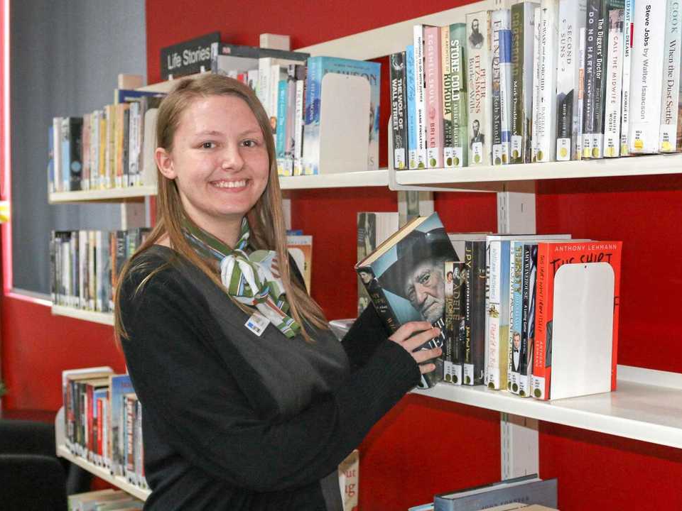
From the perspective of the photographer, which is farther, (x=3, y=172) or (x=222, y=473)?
(x=3, y=172)

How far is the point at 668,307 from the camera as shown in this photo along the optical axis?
1.62 metres

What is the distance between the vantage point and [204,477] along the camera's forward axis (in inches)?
59.1

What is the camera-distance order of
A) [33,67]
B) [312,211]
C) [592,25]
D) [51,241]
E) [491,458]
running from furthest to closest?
[33,67] → [51,241] → [312,211] → [491,458] → [592,25]

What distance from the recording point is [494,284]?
1.49m

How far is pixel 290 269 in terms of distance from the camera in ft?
6.12

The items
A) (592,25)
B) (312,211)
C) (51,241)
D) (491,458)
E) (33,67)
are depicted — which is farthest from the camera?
(33,67)

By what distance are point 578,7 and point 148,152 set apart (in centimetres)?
155

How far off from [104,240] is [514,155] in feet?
5.88

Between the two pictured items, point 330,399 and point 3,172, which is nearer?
point 330,399

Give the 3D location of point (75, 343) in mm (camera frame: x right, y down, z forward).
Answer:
(-1295, 432, 4116)

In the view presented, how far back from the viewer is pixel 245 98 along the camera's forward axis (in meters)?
1.63

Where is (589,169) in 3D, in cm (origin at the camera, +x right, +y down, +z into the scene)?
(39, -14, 131)

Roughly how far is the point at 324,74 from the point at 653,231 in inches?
31.4

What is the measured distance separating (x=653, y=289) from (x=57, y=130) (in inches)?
88.6

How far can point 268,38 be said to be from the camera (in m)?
2.57

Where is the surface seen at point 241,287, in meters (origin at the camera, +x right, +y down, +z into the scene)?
(-0.18, 0.06, 1.55)

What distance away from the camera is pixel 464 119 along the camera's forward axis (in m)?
1.54

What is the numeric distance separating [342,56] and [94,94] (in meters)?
2.08

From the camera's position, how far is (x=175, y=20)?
326 cm

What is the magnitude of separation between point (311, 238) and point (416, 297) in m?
0.74

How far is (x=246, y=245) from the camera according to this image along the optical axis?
174 centimetres

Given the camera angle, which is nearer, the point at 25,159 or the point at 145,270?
the point at 145,270
